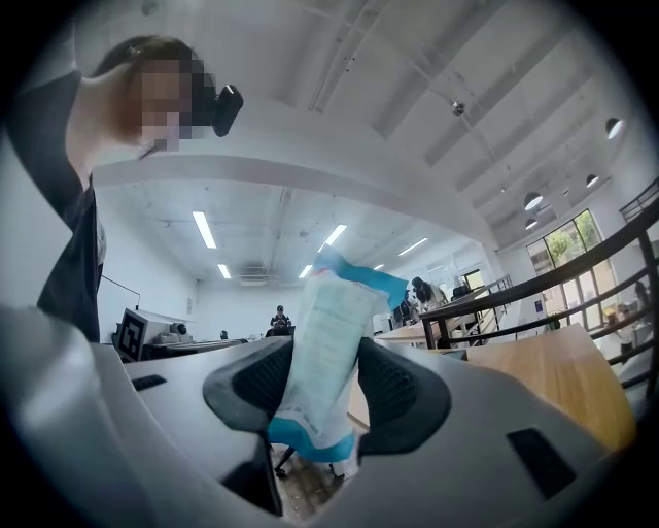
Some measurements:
What's the camera's distance to the spot at (401,184)?
(A) 173 cm
(B) 374 cm
(C) 80 cm
A
Between the spot at (331,226) and the spot at (299,211), which is at greater depth?
(A) the spot at (331,226)
(B) the spot at (299,211)
A
Is the distance from the camera to the spot at (428,162) greater than the distance to the spot at (254,289)?
(A) No
(B) Yes
A
How far away from the viewer does the spot at (466,186) sit?
(A) 326 cm
(B) 179 cm
A
